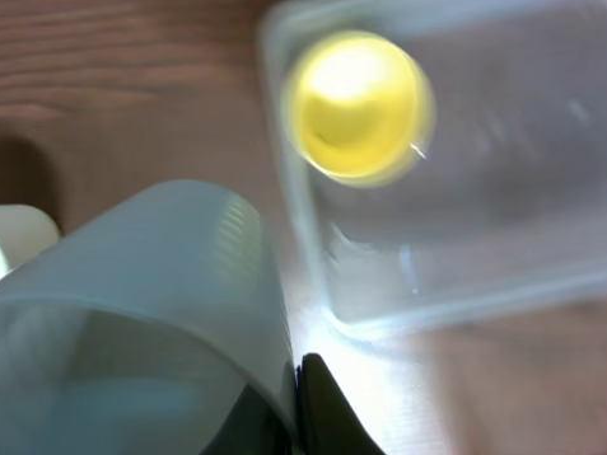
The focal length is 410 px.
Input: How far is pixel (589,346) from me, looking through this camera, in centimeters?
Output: 36.0 cm
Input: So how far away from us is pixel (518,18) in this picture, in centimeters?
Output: 30.3 cm
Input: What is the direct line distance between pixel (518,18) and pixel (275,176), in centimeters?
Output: 20.9 cm
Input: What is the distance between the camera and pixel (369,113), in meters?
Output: 0.247 m
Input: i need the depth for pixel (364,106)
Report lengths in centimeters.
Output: 24.8 cm
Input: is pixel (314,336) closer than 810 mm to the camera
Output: yep
